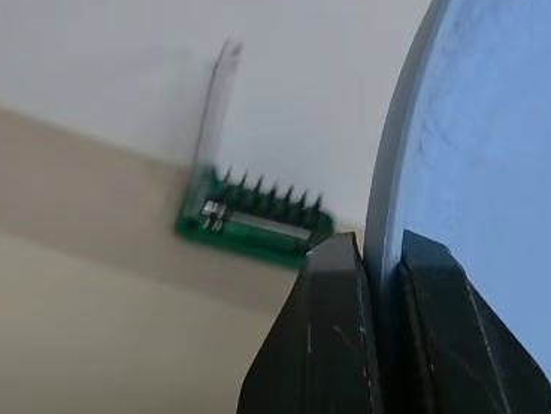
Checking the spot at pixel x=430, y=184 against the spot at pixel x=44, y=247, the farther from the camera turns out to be the spot at pixel x=44, y=247.
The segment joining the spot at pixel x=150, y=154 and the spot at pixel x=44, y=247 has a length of 20.4 cm.
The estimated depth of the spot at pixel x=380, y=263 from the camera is 8.0 cm.
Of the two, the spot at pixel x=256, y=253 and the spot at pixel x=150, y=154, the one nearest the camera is the spot at pixel x=256, y=253.
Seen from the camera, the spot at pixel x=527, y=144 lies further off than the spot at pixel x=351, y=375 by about 6.8 cm.
